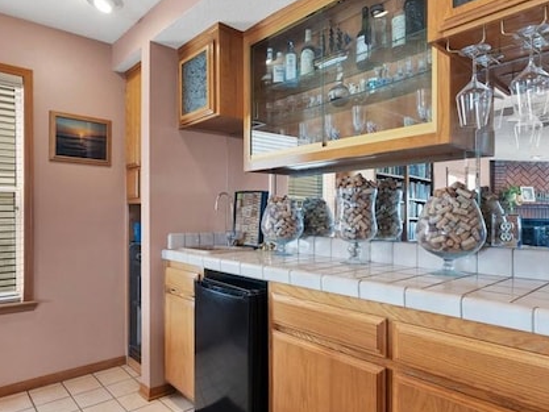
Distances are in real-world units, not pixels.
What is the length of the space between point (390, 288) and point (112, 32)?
265cm

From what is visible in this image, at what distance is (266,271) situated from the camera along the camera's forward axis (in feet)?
5.54

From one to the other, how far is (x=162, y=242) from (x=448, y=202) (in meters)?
1.76

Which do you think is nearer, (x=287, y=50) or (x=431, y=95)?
(x=431, y=95)

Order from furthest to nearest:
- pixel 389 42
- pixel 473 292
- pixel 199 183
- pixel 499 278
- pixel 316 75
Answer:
pixel 199 183 → pixel 316 75 → pixel 389 42 → pixel 499 278 → pixel 473 292

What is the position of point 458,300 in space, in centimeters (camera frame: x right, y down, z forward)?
(52, 27, 110)

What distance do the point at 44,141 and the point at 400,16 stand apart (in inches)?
93.2

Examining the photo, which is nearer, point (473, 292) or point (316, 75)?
point (473, 292)

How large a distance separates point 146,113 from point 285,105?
93cm

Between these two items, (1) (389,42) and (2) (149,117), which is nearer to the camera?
(1) (389,42)

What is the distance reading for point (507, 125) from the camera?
1.53 meters

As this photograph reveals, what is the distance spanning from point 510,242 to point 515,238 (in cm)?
2

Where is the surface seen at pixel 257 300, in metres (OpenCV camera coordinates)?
(-0.08, 0.43, 1.67)

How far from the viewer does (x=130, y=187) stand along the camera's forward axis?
2.90 m

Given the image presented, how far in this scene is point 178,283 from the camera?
231 centimetres

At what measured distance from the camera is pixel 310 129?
2.09 m

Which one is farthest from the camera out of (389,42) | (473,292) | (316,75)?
(316,75)

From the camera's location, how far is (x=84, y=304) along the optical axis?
270 cm

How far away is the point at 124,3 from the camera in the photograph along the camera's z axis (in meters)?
2.33

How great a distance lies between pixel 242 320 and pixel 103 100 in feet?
7.02

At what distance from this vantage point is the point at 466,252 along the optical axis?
1413 millimetres

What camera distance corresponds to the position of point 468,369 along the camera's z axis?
1.08 m

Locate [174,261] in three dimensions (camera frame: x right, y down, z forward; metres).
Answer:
(-0.65, 0.36, 2.37)
